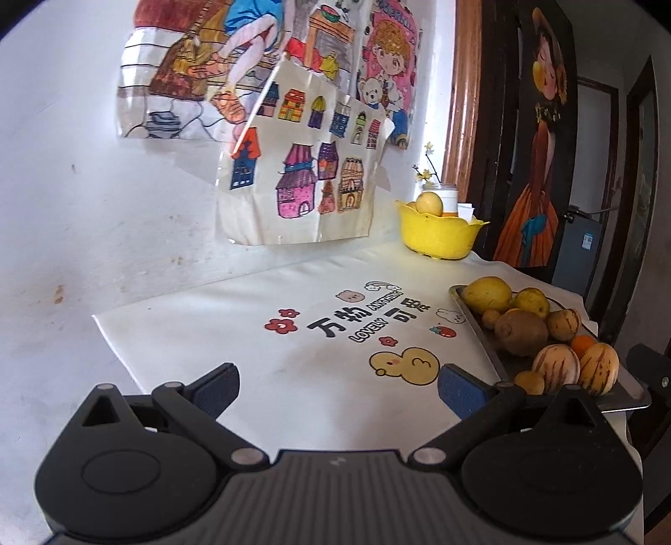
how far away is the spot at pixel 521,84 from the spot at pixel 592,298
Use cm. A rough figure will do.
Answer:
192
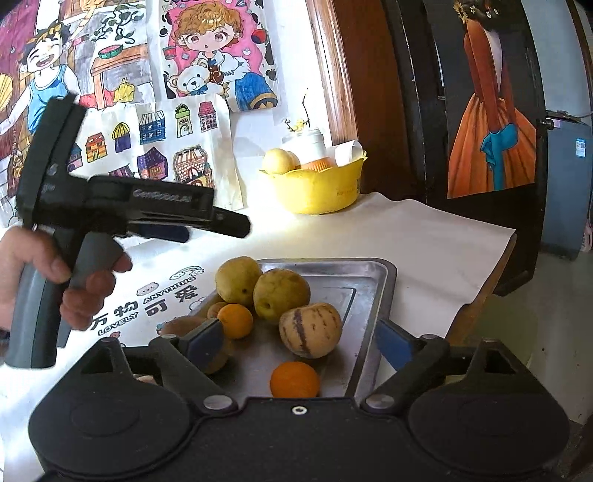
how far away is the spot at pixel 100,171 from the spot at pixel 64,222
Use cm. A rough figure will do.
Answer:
35
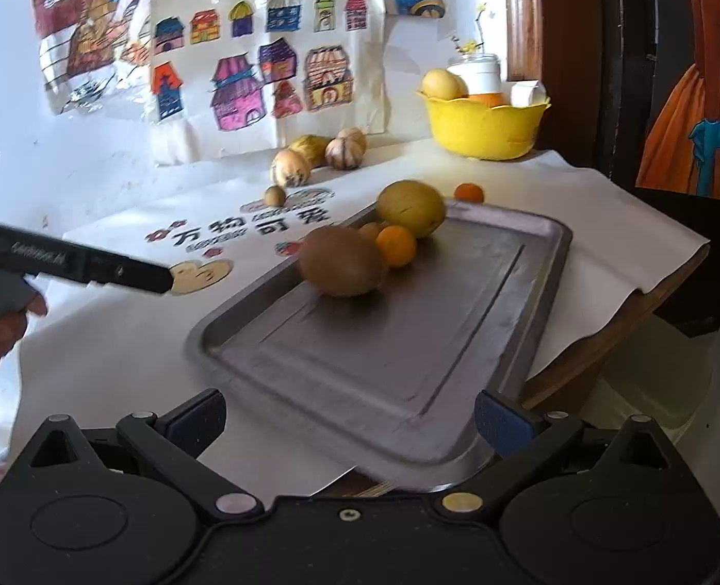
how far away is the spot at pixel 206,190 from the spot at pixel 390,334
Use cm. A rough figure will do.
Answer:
40
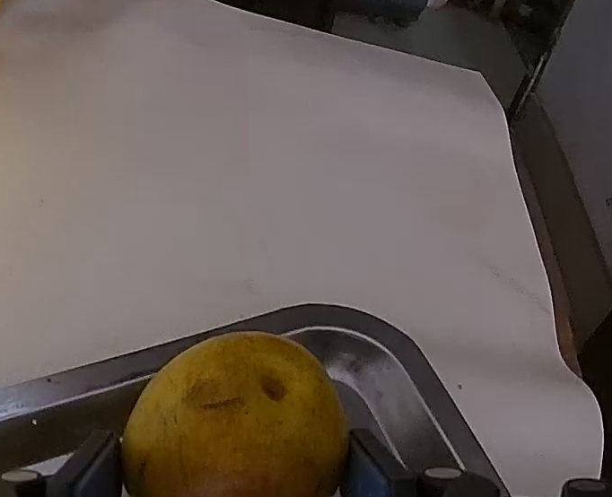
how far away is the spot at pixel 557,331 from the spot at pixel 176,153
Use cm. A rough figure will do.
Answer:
19
